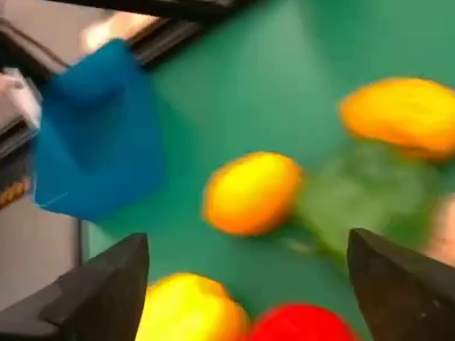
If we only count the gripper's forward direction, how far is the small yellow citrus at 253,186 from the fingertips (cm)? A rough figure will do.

16 cm

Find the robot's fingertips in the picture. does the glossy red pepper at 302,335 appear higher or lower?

Lower

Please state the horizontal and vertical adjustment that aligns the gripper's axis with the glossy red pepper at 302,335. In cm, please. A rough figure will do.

Right 4 cm and down 8 cm

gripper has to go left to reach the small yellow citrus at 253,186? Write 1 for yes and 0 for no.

0

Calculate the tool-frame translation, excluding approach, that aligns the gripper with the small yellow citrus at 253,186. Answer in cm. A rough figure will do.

Right 2 cm and down 4 cm

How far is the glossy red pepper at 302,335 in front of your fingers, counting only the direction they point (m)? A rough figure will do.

0.05 m

